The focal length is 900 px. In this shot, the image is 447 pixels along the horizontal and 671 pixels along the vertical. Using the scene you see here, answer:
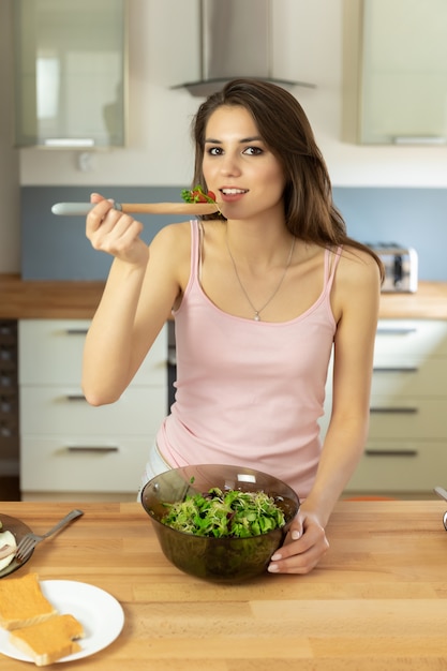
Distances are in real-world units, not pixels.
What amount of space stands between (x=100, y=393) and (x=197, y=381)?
25cm

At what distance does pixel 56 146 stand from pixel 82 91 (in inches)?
8.9

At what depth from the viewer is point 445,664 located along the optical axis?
104 centimetres

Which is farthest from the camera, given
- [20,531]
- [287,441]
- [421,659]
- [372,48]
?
[372,48]

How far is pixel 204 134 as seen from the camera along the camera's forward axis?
1.75 m

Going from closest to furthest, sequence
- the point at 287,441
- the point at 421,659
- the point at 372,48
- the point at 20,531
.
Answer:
the point at 421,659 → the point at 20,531 → the point at 287,441 → the point at 372,48

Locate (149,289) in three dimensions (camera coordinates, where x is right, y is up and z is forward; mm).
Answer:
(-137, 84, 1659)

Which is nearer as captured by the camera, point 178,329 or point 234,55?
point 178,329

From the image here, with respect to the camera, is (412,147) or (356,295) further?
(412,147)

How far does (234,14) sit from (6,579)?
2.77 meters

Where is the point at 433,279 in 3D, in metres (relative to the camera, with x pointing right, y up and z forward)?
(0.90, 0.24, 3.83)

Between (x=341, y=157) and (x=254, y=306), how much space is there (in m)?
2.15

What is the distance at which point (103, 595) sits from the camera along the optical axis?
45.3 inches

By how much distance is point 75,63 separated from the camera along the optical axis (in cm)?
335

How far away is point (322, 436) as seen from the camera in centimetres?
331

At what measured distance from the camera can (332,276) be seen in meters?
1.73

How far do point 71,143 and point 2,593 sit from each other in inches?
98.7

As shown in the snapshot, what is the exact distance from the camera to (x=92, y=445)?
10.9 ft

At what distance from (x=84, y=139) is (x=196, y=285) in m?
1.85

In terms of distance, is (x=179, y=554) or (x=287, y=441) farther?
(x=287, y=441)

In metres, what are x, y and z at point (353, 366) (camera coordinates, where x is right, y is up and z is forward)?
(0.24, -0.06, 1.66)

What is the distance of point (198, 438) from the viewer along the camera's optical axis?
5.53 feet

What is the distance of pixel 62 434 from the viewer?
3307 millimetres
